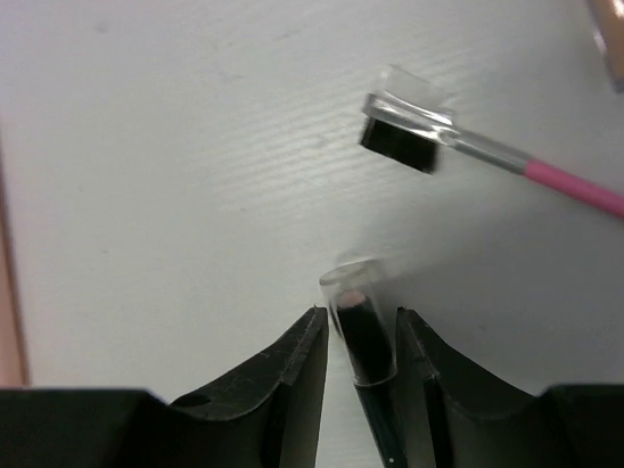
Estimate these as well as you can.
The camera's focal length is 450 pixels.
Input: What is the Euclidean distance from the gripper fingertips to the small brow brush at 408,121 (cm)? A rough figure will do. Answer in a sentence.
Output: It's 6cm.
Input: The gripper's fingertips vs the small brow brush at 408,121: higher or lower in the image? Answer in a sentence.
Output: In the image, the gripper's fingertips appear lower than the small brow brush at 408,121.
